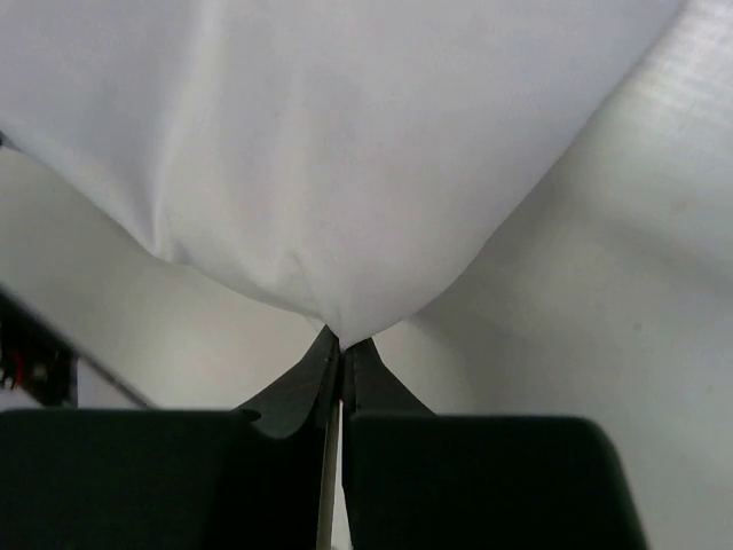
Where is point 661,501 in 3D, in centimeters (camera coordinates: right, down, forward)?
(13.7, 10.2, 20.6)

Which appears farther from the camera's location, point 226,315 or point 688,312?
point 226,315

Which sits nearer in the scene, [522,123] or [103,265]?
[522,123]

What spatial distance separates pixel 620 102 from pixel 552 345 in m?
0.106

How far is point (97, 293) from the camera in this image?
36.4 centimetres

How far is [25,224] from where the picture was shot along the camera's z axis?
38.3 cm

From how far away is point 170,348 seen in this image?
341 millimetres

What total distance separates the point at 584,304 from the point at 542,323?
0.068 feet

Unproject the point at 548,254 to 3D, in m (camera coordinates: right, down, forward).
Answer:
(0.080, -0.012, 0.197)

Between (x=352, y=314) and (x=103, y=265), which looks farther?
(x=103, y=265)

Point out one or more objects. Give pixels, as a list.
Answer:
- white fabric (344, 149)

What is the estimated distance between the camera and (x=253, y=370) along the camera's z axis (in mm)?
306

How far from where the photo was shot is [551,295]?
7.93 inches

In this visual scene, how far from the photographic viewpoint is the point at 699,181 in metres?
0.165

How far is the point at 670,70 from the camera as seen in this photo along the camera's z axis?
0.159m

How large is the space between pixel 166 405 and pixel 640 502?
0.334 metres

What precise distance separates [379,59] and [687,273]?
150 mm

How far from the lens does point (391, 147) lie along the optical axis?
0.572 ft
